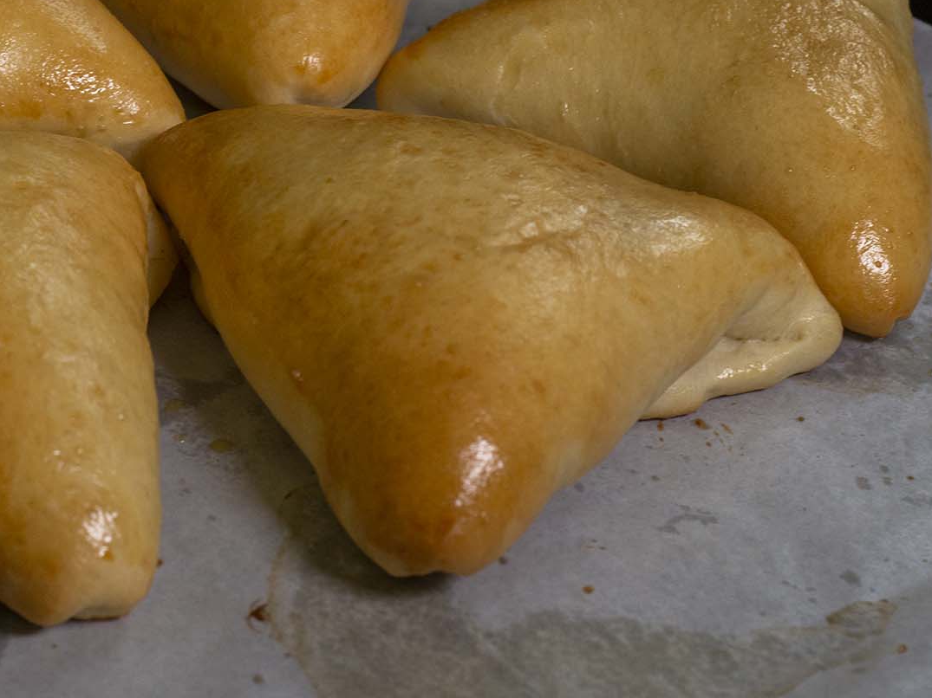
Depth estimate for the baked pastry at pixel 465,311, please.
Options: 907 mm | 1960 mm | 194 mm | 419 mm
419 mm
